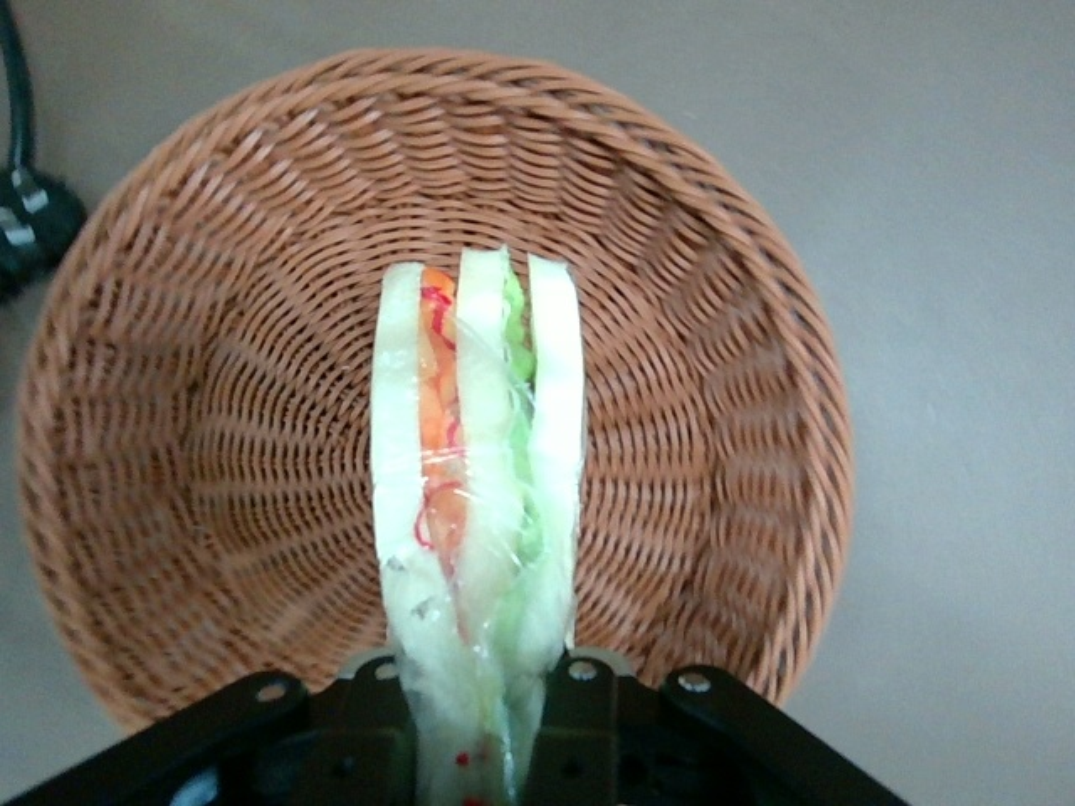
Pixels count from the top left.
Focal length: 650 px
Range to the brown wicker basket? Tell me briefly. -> The brown wicker basket lies at roughly 0.273 m from the camera.
